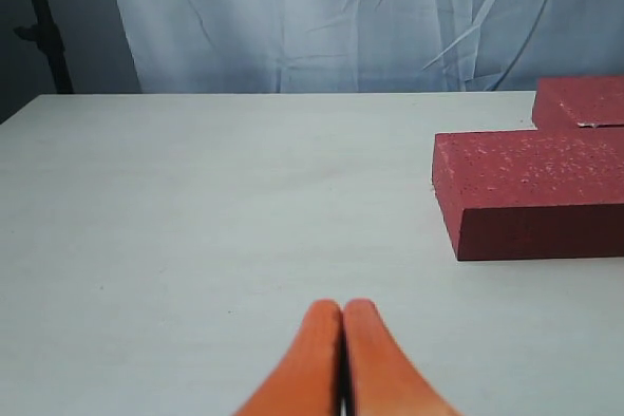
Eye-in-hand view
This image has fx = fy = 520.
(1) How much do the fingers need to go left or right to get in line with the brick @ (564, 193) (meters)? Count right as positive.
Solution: 0.166
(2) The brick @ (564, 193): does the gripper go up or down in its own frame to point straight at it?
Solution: down
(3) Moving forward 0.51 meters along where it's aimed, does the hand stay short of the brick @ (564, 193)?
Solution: No
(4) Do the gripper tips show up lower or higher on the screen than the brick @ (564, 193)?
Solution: Lower
